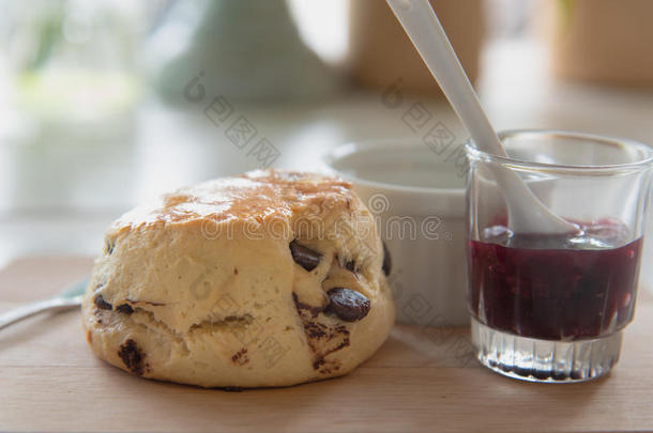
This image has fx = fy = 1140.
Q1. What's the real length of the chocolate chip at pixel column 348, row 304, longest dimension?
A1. It's about 1.0 centimetres long.

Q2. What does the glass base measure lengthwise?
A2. 3.3 centimetres, roughly.

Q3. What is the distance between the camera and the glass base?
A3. Roughly 26.9 centimetres from the viewpoint.

